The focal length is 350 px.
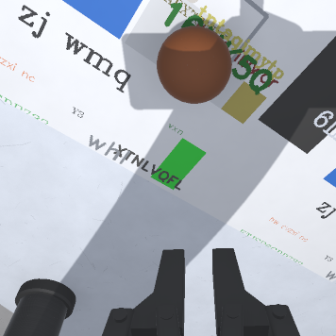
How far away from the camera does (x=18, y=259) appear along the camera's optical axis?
545mm

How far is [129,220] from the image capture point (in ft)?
1.575

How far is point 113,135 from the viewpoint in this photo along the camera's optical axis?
0.403 m

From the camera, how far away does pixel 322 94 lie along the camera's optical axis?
35.1 centimetres

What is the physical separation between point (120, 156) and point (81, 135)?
0.049 m

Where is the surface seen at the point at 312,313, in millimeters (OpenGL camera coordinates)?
(242, -244, -576)

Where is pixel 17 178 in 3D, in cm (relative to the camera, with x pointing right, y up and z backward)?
(-18.4, -1.2, -45.2)

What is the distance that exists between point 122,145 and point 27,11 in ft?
0.523

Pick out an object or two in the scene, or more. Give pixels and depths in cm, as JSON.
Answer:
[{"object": "ball", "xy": [193, 64], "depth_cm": 28.1}]

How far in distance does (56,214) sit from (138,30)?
0.272 m

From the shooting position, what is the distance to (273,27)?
319 millimetres

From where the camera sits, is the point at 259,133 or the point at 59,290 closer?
the point at 259,133

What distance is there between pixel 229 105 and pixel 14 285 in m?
0.453

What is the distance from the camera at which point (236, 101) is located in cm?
36.5

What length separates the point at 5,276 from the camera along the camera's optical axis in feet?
1.876

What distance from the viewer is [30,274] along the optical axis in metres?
0.564
